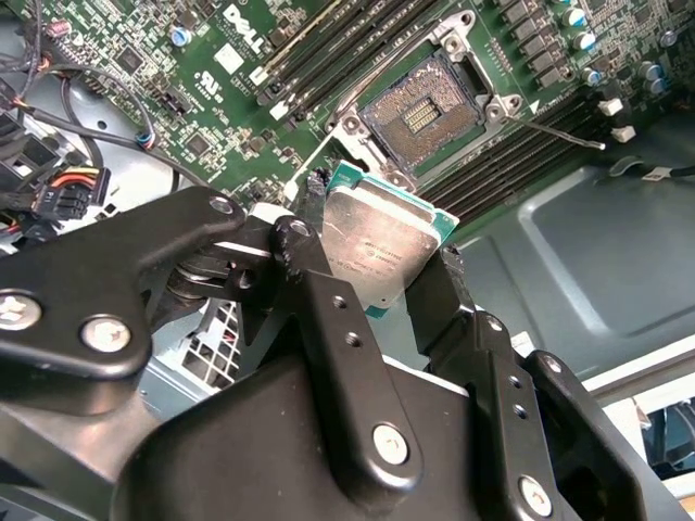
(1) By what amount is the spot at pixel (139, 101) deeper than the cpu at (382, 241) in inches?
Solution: 4.1
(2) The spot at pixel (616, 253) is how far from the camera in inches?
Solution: 8.7
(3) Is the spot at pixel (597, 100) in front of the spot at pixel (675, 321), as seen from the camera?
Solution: no
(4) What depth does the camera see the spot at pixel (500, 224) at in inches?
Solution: 11.5
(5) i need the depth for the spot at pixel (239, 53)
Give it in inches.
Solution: 9.5
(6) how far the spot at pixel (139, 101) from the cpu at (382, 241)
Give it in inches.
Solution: 7.5
